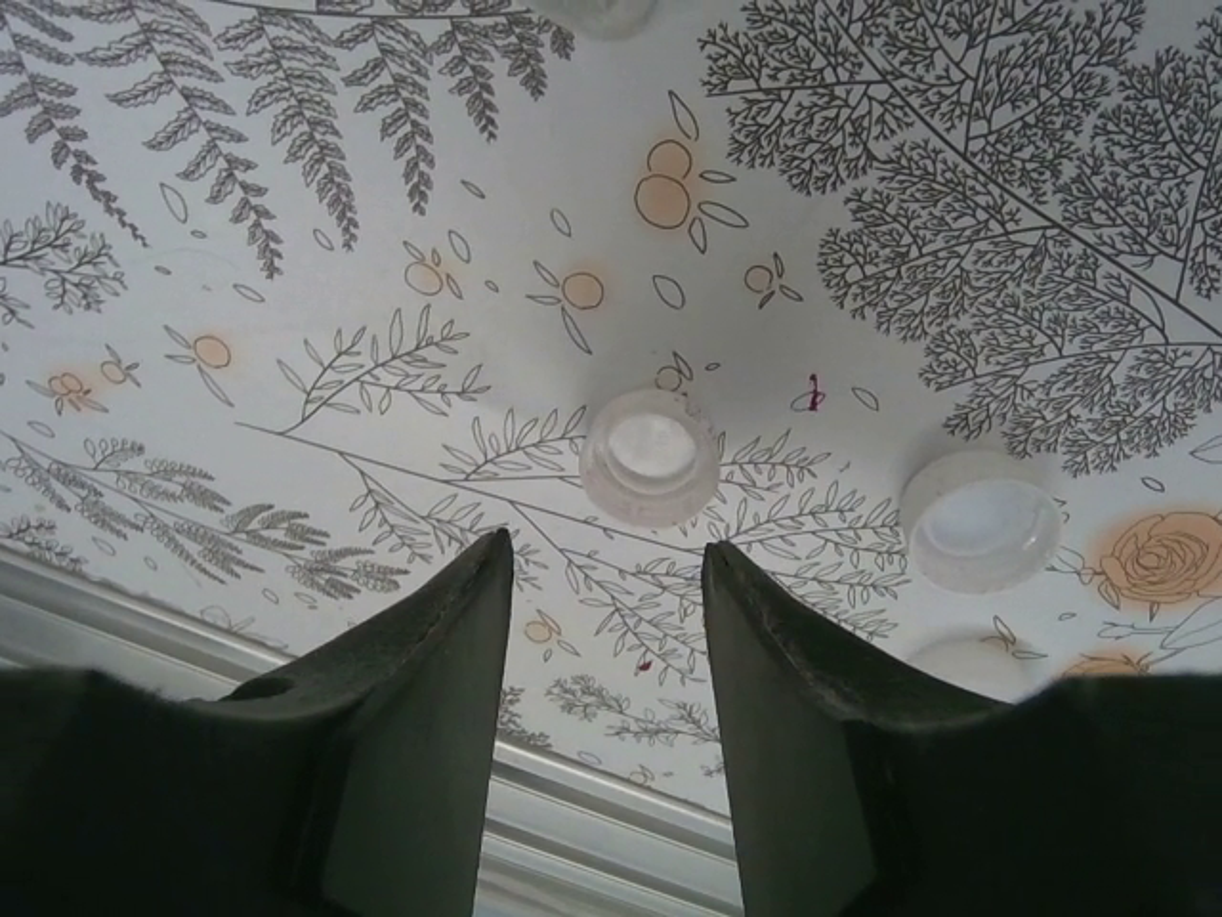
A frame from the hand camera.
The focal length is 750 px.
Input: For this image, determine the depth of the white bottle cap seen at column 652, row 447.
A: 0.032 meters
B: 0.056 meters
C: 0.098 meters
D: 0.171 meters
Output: D
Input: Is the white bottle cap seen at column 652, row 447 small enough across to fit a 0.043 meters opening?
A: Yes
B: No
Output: A
